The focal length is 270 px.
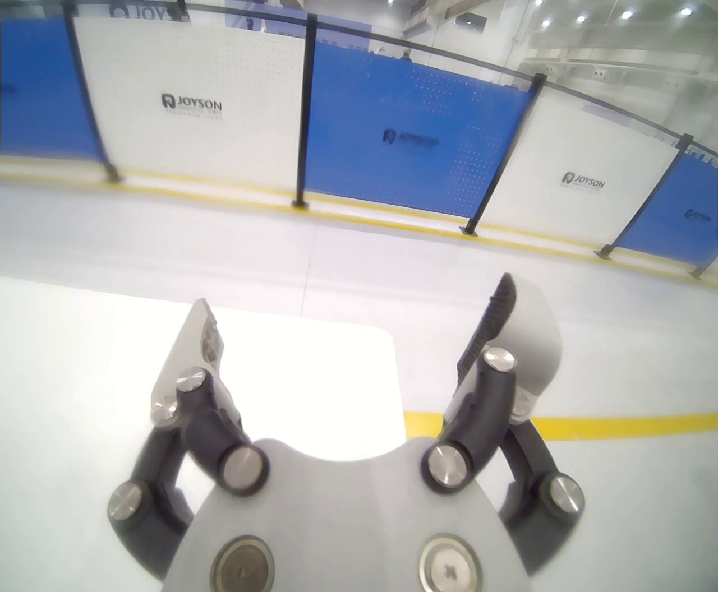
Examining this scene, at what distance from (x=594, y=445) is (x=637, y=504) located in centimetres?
24.9

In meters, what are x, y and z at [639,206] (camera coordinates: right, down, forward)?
(2.404, -0.689, 2.177)

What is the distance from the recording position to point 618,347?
153.6cm

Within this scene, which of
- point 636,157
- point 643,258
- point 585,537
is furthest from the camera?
point 643,258

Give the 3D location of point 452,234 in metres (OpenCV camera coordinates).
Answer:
(0.747, -0.413, 2.153)

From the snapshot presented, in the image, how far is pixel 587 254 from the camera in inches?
92.53

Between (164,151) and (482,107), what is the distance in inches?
87.96

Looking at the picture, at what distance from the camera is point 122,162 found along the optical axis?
6.256 ft

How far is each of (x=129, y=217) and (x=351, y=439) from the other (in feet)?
6.698

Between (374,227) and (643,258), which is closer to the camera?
(374,227)

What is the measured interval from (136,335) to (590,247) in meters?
3.292

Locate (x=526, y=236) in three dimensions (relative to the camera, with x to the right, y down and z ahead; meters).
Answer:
(1.485, -0.437, 2.373)

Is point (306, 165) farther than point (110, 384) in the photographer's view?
Yes

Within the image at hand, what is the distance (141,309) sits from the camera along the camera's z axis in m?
0.438

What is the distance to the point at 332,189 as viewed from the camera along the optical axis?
2.085m

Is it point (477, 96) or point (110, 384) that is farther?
point (477, 96)

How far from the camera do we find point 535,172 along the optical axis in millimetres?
2014

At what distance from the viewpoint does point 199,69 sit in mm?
1553

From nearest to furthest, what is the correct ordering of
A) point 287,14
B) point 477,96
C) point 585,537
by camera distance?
point 585,537
point 287,14
point 477,96

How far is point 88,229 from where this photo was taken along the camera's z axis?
1.502 m

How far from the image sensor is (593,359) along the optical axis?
1435mm

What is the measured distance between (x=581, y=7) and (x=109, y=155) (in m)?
6.219

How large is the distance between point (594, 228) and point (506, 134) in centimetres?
130.7
